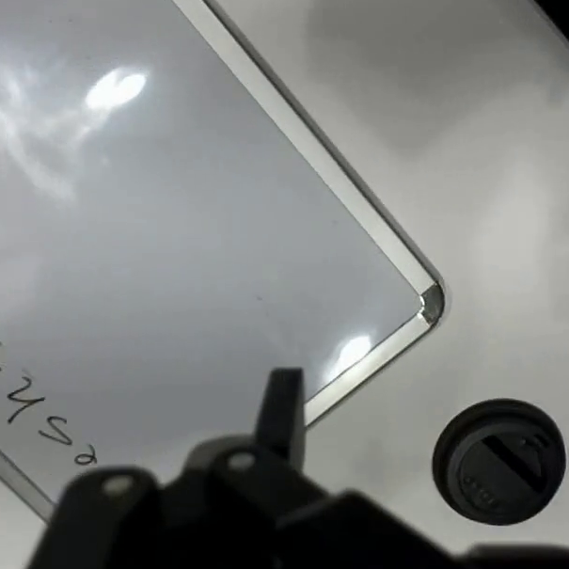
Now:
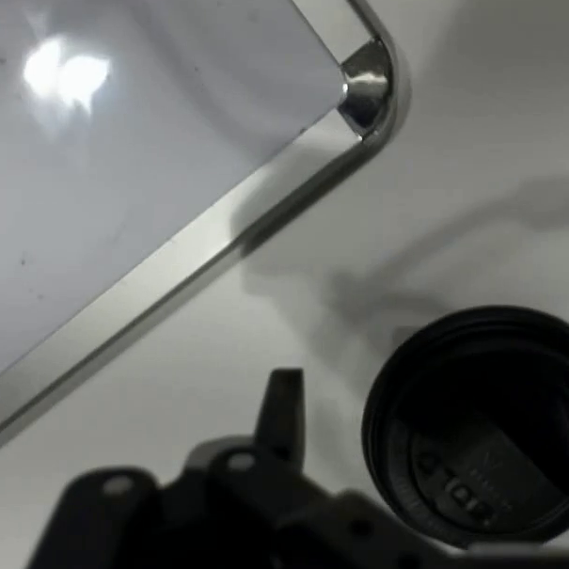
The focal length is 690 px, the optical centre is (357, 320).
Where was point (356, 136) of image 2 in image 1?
[426, 327]
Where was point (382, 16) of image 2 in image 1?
[438, 269]
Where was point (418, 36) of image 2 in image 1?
[456, 277]
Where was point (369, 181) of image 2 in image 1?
[434, 344]
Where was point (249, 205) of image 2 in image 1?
[382, 356]
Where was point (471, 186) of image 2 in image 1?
[485, 344]
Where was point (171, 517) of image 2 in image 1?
on the gripper
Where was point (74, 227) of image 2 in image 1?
hidden
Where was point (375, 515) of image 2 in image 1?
on the gripper
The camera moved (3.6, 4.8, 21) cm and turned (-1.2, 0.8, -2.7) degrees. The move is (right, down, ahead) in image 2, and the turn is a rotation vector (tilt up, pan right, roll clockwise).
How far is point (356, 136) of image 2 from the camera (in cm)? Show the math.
Same point in image 1: (426, 327)
Lens distortion: small
Corrected for the turn = (426, 327) rotated by (1.2, -0.8, 2.7) degrees = (416, 316)
Shift in y = 316 - 136 = 180 px
Pixels from centre = 316 - 320 = -4 px
Depth = (focal length * move down - pixels from centre * move ahead) / shift = (690 * 4.8 - (-4) * 21) / 180 = (3312 - (-84)) / 180 = 3396 / 180 = 18.9 cm
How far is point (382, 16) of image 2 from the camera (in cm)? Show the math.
Same point in image 1: (438, 269)
Lens distortion: small
Corrected for the turn = (438, 269) rotated by (1.2, -0.8, 2.7) degrees = (431, 258)
Shift in y = 258 - 16 = 242 px
Pixels from centre = 258 - 320 = -62 px
Depth = (focal length * move down - pixels from centre * move ahead) / shift = (690 * 4.8 - (-62) * 21) / 242 = (3312 - (-1302)) / 242 = 4614 / 242 = 19.1 cm
